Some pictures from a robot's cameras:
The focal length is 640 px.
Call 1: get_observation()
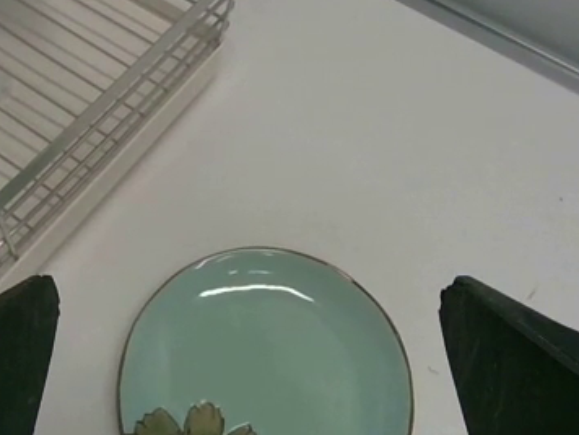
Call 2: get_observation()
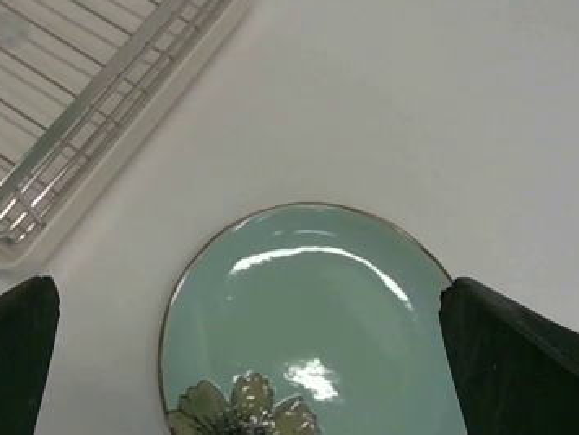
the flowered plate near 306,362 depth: 16.0 inches
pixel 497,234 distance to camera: 17.5 inches
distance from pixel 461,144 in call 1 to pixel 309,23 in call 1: 7.1 inches
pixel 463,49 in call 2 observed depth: 19.4 inches
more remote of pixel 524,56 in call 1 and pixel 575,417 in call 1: pixel 524,56 in call 1
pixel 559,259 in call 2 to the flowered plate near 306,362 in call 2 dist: 7.4 inches
